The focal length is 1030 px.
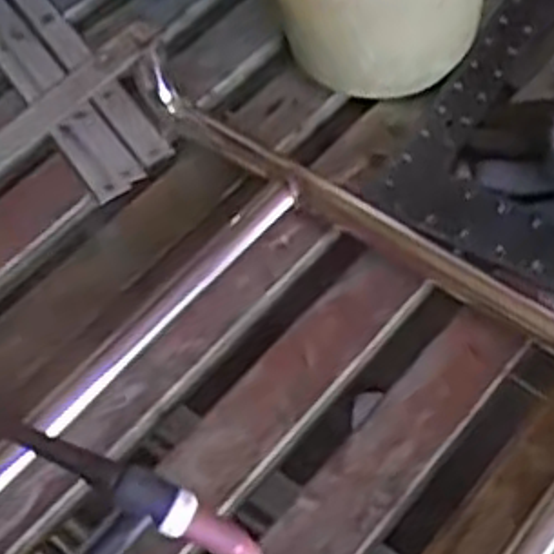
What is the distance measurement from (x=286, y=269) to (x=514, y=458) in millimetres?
198

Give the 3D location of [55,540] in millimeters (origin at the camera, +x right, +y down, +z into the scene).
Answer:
(-123, 148, 586)

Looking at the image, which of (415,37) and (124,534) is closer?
(124,534)

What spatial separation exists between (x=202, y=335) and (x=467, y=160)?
22.0 cm

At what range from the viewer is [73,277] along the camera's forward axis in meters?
0.679

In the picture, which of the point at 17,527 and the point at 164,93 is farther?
the point at 164,93

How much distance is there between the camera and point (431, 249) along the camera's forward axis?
0.670 m

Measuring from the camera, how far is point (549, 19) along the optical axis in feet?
2.544

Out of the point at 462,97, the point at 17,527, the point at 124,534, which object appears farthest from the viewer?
the point at 462,97

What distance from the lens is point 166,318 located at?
642 mm

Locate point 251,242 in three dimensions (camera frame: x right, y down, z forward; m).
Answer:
(-0.016, -0.022, 0.674)

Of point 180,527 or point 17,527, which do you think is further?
point 17,527

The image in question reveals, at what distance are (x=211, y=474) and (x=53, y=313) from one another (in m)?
0.159

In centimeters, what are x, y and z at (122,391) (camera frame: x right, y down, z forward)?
(-9.1, 6.8, 62.2)

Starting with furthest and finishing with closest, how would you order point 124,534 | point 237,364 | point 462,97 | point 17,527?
point 462,97, point 237,364, point 17,527, point 124,534

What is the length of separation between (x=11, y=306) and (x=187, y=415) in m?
0.141

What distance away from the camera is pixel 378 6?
2.209ft

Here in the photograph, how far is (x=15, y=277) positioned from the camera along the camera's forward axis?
70.0 centimetres

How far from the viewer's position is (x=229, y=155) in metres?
0.723

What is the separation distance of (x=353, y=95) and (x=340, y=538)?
34.1 cm

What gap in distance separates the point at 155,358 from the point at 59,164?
0.597ft

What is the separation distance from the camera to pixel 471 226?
673 mm

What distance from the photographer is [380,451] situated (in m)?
0.588
